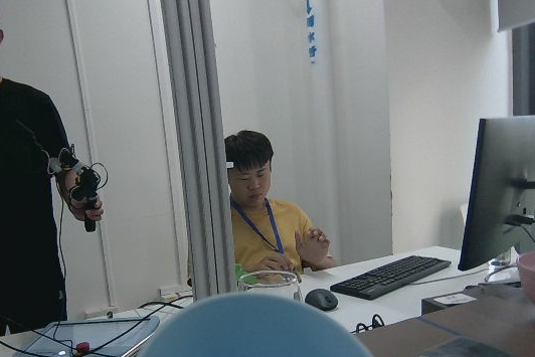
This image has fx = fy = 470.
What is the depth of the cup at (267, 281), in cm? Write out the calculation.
Real span ≈ 6.3 cm
Opposite edges: (240, 277), (299, 287)
Span in the image = √((299 − 240)² + (287 − 277)²) = 60 px
Depth = focal length × real span ÷ span in the image = 470 × 6.3 ÷ 60 = 49.4 cm
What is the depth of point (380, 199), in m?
2.401
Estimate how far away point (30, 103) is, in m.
1.407
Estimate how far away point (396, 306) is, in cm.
119.5
